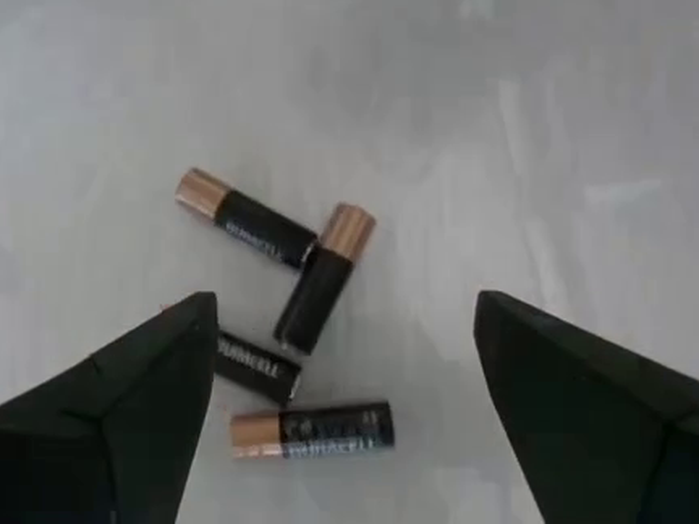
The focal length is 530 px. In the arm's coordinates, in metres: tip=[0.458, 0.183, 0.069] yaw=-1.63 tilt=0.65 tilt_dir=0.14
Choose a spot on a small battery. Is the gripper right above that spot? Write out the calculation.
Small battery: pixel (248, 364)
Where the gripper would land: (364, 340)
Gap right in the picture ≈ -0.035 m
Gap up in the picture ≈ -0.008 m
Picture right, in the arm's axes = (cos(yaw), sin(yaw)) = (cos(-1.63), sin(-1.63)) = (-0.059, -0.998)
Picture up, in the arm's axes = (-sin(yaw), cos(yaw)) = (0.998, -0.059)
Move = gap right × picture right + gap up × picture up = -0.035 × (-0.059, -0.998) + (-0.008) × (0.998, -0.059) = (-0.006, 0.035) m
Goal = tip + move = (0.458, 0.183) + (-0.006, 0.035) = (0.452, 0.218) m
Length of the move = √((-0.006)² + 0.035²) = 0.036 m
Lined up (within 0.02 m)? 0.036 ≥ 0.02, so no
